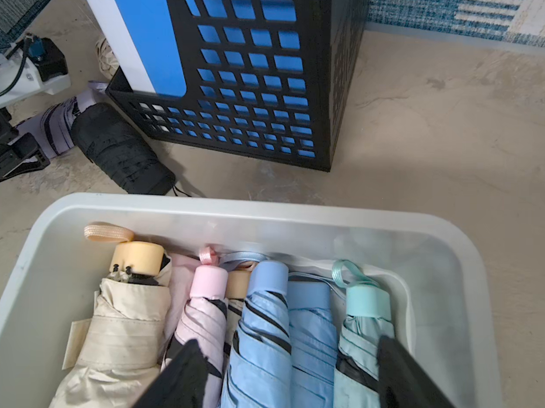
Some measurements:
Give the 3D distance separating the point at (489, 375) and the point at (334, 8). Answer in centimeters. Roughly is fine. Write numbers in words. Twenty centimetres
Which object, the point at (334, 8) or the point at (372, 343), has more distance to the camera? The point at (372, 343)
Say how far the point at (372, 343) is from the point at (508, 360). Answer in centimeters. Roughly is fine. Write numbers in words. Thirteen centimetres
